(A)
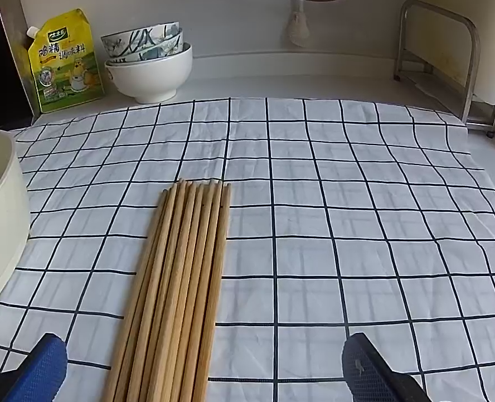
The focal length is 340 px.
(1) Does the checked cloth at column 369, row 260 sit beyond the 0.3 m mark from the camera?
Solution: Nope.
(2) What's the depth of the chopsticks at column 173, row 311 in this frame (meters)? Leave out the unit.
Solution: 0.201
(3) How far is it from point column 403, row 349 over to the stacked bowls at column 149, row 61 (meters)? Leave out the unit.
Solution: 0.435
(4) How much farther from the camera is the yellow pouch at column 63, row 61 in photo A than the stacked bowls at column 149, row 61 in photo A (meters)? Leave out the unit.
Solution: 0.077
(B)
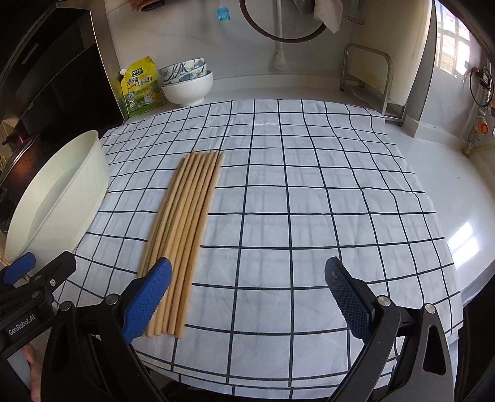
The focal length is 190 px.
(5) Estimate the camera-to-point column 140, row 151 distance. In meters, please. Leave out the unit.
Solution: 0.302
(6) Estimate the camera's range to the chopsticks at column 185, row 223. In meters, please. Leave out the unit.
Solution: 0.190
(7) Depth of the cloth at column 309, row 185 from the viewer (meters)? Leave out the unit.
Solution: 0.213
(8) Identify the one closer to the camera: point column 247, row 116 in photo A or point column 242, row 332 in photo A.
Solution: point column 242, row 332 in photo A
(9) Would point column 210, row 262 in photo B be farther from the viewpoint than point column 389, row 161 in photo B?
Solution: Nope.
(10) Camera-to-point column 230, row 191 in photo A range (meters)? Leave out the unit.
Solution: 0.311
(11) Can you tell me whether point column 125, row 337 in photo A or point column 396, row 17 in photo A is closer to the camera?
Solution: point column 125, row 337 in photo A
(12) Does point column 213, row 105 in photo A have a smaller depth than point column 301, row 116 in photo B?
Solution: Nope.
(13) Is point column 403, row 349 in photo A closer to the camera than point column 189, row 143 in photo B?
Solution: Yep.
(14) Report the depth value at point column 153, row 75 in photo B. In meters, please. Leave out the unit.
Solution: 0.390
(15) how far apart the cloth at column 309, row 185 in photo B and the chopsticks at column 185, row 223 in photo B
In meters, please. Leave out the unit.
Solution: 0.145
